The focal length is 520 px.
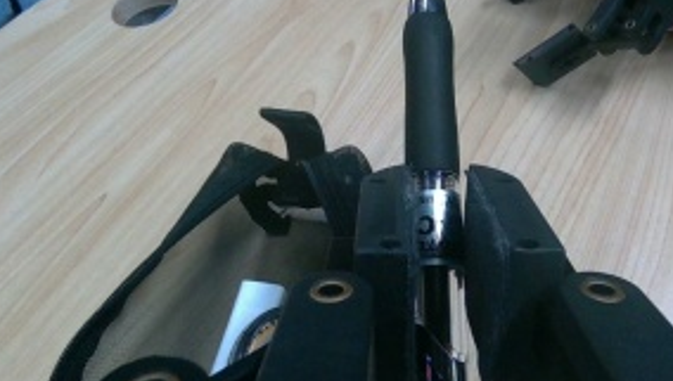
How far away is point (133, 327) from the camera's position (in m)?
0.250

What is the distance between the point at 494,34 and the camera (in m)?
0.329

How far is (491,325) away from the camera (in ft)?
0.257

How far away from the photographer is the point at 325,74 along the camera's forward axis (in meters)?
0.329

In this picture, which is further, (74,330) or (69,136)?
(69,136)

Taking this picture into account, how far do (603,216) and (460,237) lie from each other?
7.11 inches

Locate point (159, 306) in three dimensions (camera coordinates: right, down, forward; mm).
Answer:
(-83, 55, 254)

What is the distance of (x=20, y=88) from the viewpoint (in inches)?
14.34

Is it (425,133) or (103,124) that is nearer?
(425,133)

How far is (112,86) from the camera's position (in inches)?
13.86

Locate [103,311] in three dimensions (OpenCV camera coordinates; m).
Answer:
(-0.072, 0.038, 0.168)

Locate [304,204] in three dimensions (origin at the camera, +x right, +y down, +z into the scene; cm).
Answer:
(-1.4, 0.7, 24.4)

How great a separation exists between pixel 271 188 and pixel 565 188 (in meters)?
0.148

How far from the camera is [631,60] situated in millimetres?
299

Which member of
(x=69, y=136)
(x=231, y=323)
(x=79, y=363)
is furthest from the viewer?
(x=69, y=136)

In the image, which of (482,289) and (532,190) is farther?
(532,190)

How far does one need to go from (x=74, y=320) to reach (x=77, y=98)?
0.160 meters

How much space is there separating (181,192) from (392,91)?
5.33 inches

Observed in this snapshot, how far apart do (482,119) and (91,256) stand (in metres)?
0.222

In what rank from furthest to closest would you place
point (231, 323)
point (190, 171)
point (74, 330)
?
1. point (190, 171)
2. point (74, 330)
3. point (231, 323)

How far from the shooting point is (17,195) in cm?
30.9

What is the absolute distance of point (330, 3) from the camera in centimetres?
37.1
